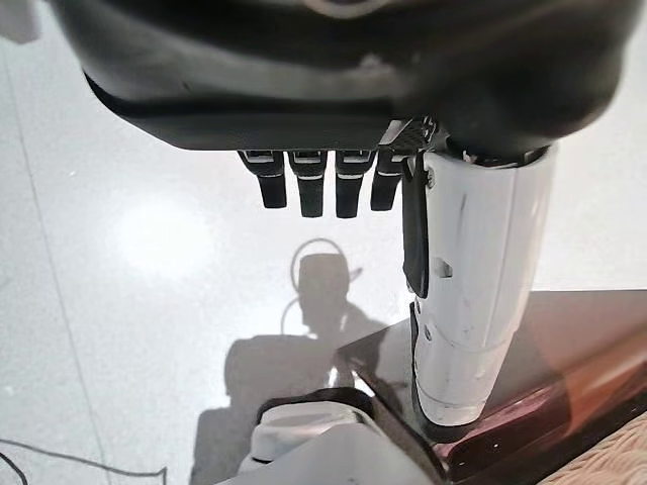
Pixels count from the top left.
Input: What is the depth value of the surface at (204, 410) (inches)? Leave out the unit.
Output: 20.0
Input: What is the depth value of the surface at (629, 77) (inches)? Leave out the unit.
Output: 27.9
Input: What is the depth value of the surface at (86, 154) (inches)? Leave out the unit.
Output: 23.4
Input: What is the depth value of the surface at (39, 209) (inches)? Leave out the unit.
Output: 22.3
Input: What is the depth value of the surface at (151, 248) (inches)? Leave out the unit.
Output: 22.2
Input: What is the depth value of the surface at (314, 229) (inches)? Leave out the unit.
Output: 23.4
